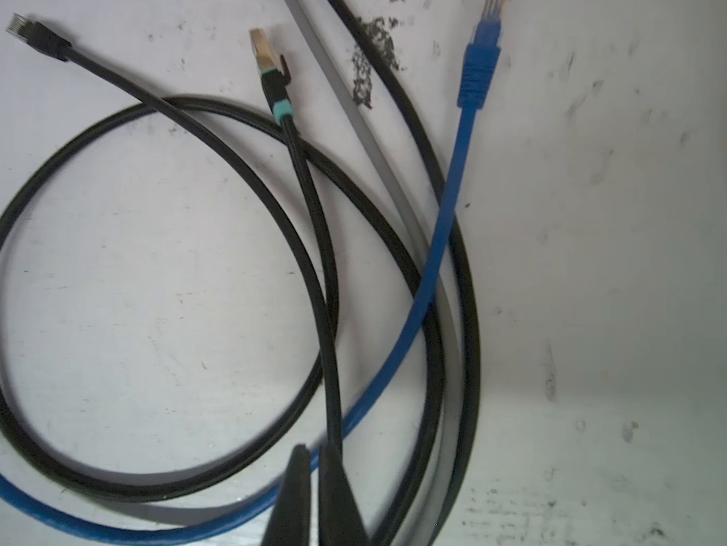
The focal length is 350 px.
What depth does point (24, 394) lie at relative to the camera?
0.159 meters

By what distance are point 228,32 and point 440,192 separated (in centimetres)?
13.9

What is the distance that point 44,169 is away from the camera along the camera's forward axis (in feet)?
0.528

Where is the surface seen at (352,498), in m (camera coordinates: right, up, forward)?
(-0.003, -0.044, 0.076)

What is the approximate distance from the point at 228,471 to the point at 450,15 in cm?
22.6

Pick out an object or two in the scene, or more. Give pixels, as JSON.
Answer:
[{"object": "thin black cable", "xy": [316, 210]}]

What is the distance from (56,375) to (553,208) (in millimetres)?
250

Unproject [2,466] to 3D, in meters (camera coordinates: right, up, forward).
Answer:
(-0.182, -0.092, 0.156)

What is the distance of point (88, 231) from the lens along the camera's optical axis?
16.7 cm

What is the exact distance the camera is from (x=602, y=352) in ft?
0.527

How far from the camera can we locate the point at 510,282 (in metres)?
0.163

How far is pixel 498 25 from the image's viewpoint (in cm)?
16.0

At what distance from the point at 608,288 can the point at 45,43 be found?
0.998 feet

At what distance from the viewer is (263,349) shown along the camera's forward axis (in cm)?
16.1

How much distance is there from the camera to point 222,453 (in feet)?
0.513
